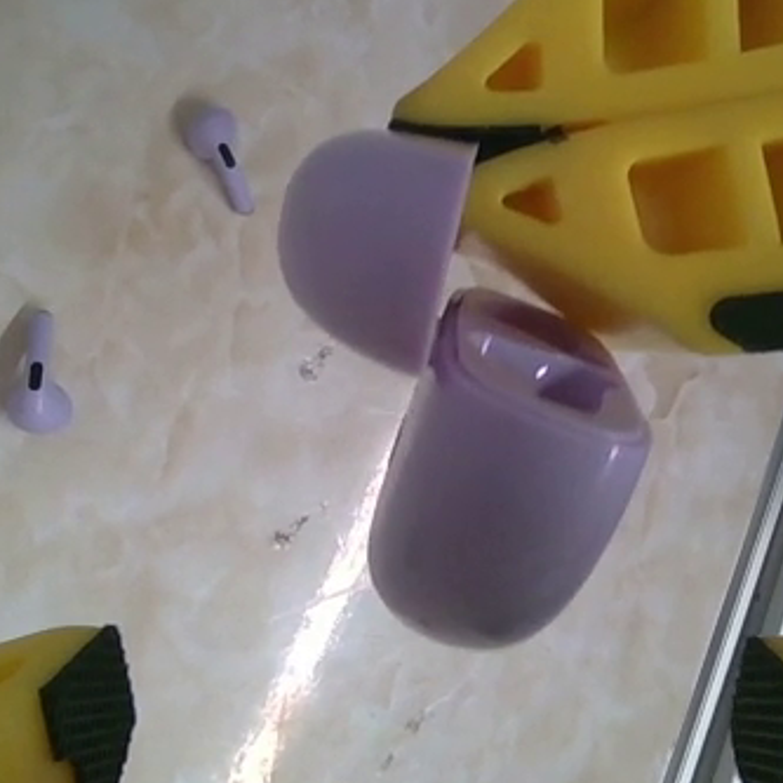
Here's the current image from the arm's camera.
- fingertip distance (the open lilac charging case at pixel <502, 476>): 1 inch
